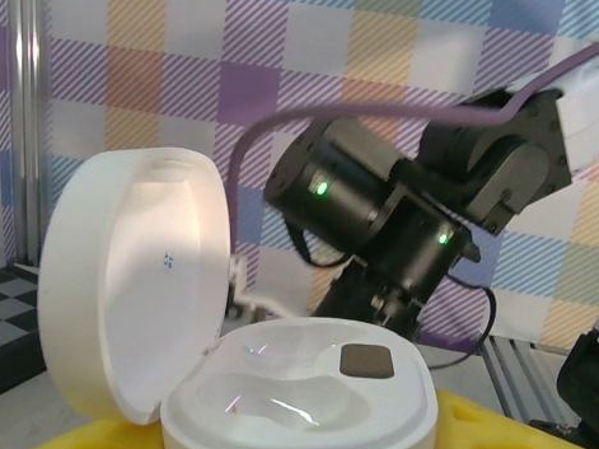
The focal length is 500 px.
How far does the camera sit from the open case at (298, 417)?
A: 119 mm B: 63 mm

B

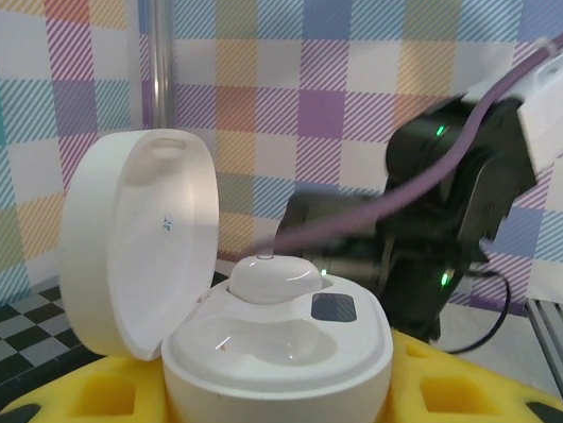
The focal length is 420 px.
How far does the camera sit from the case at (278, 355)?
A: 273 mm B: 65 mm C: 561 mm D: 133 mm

B

